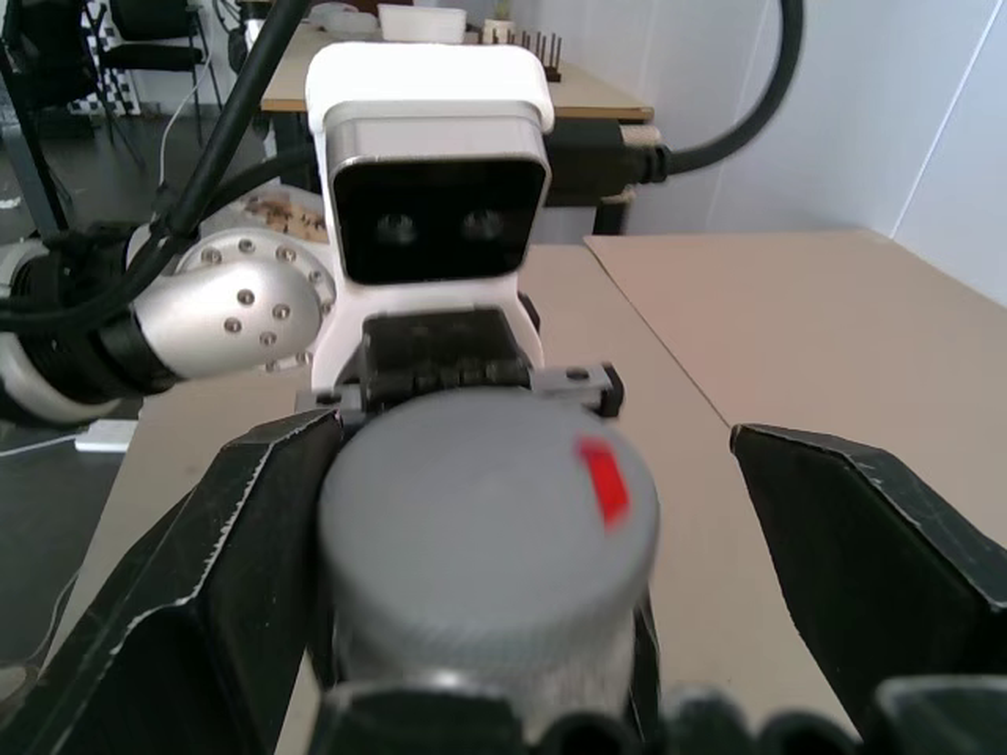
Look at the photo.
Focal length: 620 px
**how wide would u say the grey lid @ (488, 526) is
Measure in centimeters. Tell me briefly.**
From the image, the width of the grey lid @ (488, 526) is estimated at 4.3 centimeters.

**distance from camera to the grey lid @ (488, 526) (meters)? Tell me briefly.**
The camera sees the grey lid @ (488, 526) at a depth of 0.079 meters.

